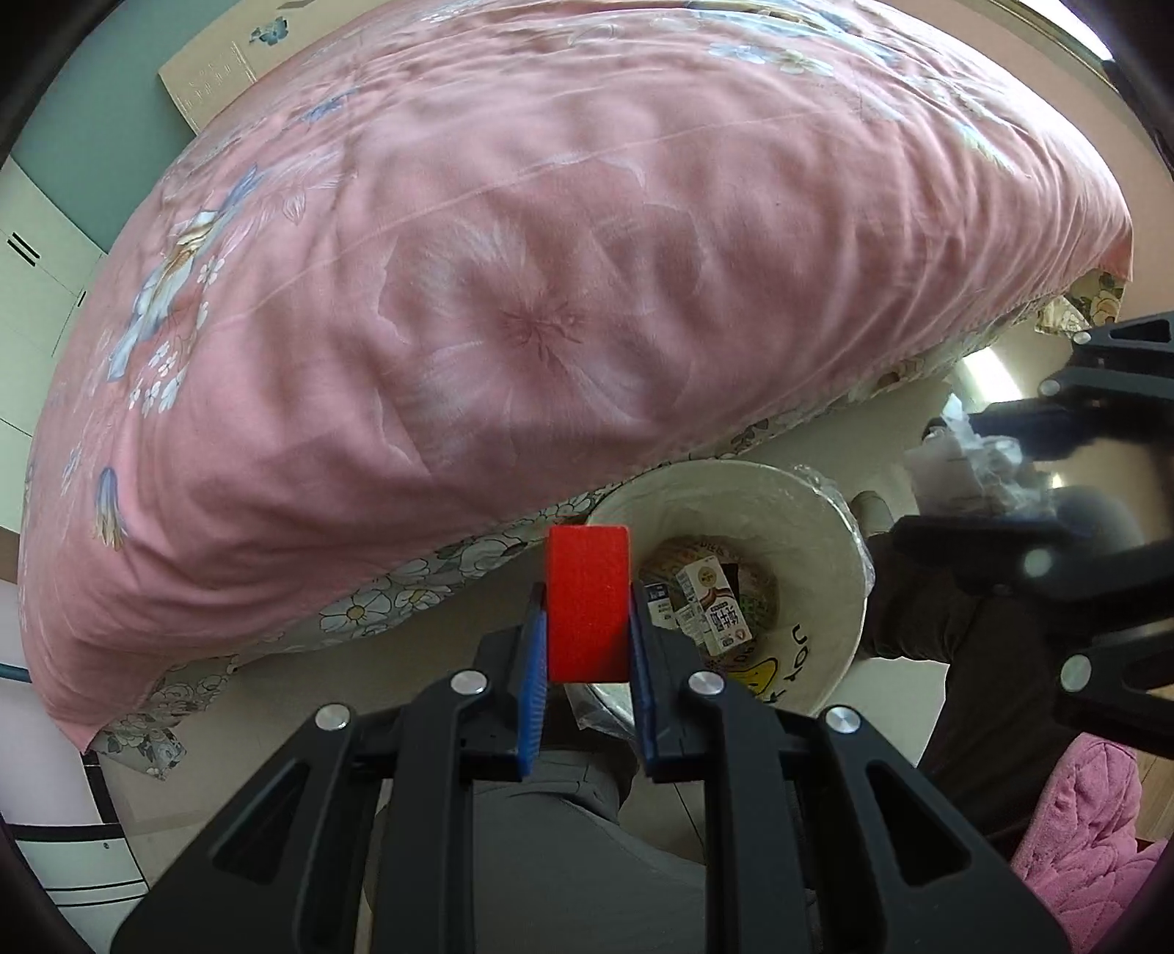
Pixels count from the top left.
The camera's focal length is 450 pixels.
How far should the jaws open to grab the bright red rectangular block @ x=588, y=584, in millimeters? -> about 20 millimeters
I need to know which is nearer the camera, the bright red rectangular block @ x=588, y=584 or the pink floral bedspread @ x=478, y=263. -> the bright red rectangular block
